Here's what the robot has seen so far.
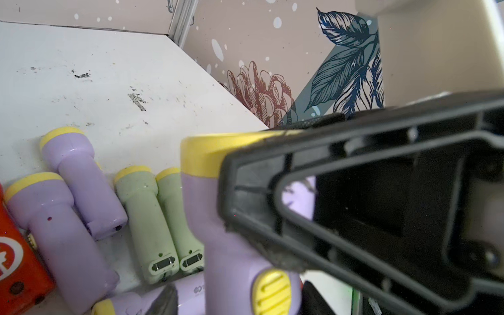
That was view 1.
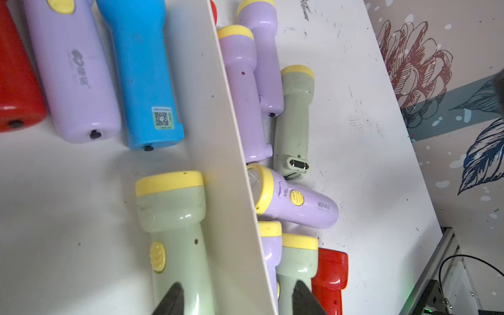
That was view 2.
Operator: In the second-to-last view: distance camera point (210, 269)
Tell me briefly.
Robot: Roughly 2.7 inches.
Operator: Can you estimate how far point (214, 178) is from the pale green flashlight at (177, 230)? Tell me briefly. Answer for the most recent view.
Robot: They're about 1.6 inches apart.
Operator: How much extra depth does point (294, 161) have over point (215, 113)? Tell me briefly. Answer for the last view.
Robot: By about 3.2 inches.
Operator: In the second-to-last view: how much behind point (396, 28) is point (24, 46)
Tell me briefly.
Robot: Something like 9.1 inches.
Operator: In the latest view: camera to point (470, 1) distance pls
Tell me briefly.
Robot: 20.0 inches, roughly.
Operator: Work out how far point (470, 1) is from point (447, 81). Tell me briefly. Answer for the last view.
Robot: Roughly 5.7 inches in a straight line.
